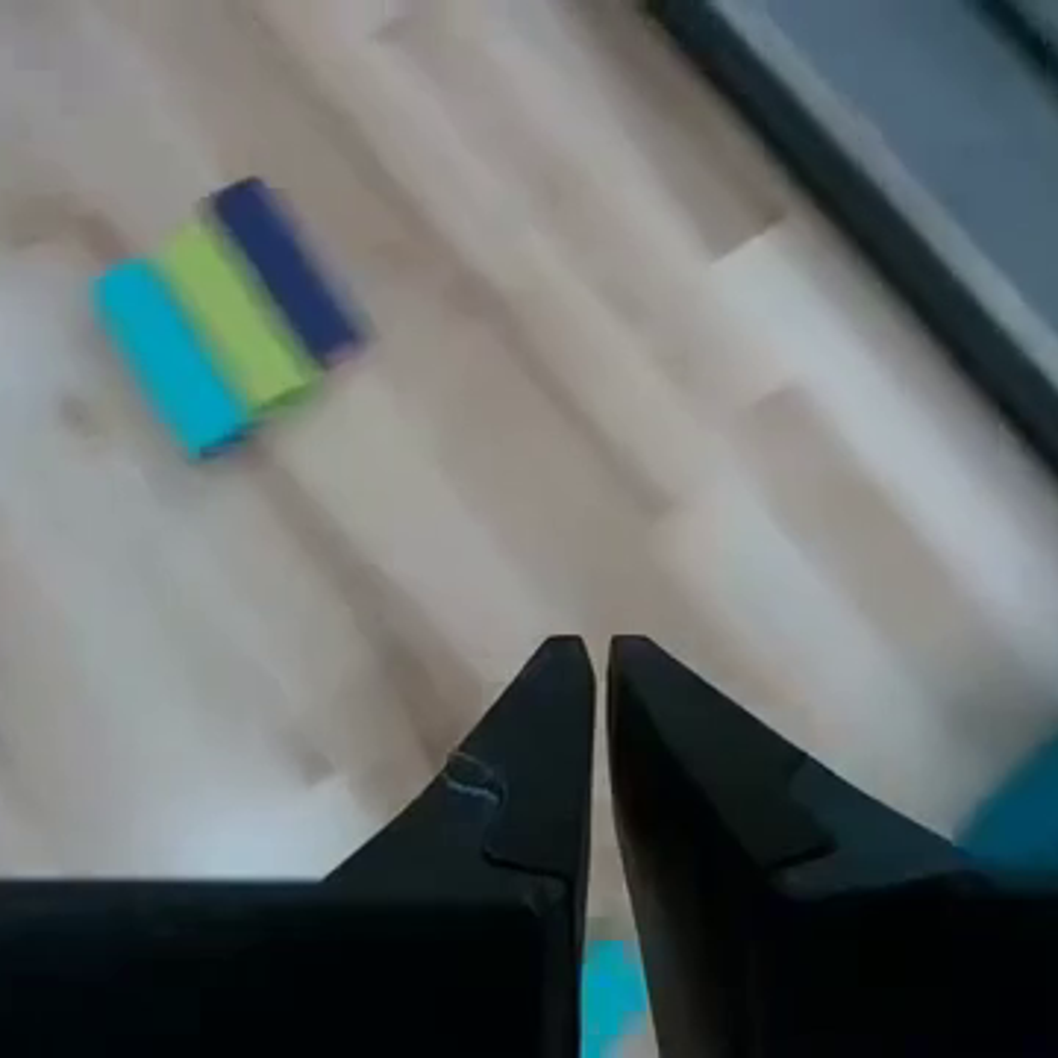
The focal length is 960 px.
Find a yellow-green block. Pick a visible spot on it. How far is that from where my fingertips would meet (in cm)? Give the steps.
Where the fingertips would meet: pixel (618, 685), depth ≈ 10.9 cm
Yellow-green block: pixel (265, 365), depth ≈ 33.3 cm
Forward = object depth − fingertip depth = 33.3 − 10.9 = 22.4 cm
Right of the fingertips ≈ -10.1 cm
Down from the fingertips ≈ -7.3 cm
Distance = √(forward² + right² + down²) = √(22.4² + (-10.1)² + (-7.3)²) = 25.6 cm
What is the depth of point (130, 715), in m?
0.314
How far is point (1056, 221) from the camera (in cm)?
139.3
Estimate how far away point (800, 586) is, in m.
0.345
